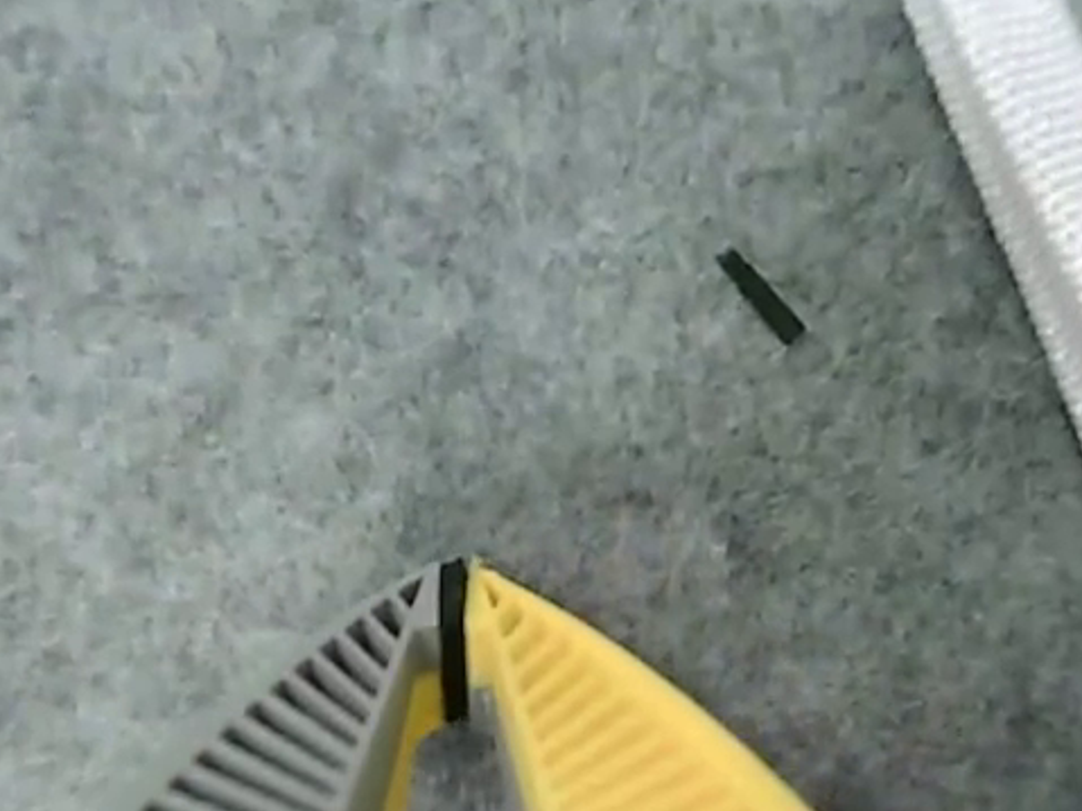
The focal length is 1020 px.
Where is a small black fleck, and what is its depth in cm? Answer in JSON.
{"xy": [760, 294], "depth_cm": 11.6}
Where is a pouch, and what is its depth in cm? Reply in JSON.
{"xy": [1076, 263], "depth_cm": 9.6}
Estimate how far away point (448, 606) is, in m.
0.118
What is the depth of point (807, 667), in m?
0.120
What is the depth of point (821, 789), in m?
0.121
